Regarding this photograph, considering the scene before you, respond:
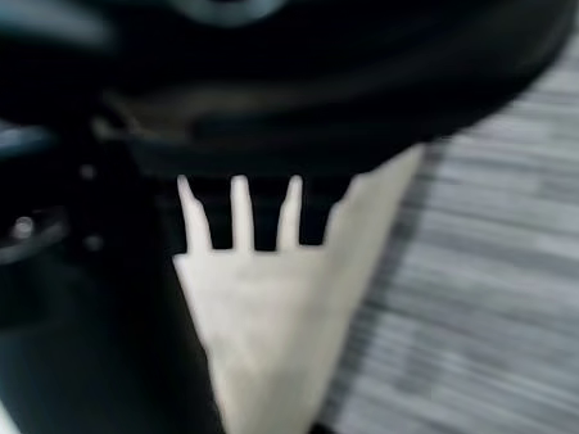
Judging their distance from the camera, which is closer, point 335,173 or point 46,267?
point 46,267

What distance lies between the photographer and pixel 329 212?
11.8 centimetres

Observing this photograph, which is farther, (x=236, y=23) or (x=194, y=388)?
(x=194, y=388)

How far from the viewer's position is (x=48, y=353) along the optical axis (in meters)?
0.06

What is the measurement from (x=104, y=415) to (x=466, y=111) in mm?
85

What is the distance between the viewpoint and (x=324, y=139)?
0.07 meters

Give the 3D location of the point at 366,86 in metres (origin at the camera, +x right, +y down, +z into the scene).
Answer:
(0.011, -0.019, 0.061)

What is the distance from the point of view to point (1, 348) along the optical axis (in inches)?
2.29

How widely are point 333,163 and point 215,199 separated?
0.03 meters

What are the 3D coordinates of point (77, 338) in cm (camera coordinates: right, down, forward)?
(-3.6, 2.0, 6.2)

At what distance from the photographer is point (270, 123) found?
6.7cm

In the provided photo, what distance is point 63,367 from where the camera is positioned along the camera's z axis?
63 mm

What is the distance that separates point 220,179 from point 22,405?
59 millimetres

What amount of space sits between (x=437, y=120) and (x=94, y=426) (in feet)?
0.28

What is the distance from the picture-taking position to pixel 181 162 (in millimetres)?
74

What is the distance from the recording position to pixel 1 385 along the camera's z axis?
0.06 meters

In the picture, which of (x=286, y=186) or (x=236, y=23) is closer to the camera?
(x=236, y=23)

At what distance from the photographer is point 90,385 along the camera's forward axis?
0.216 ft

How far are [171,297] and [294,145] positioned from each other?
0.128ft

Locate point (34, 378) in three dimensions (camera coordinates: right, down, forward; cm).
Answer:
(-4.4, 2.8, 6.2)
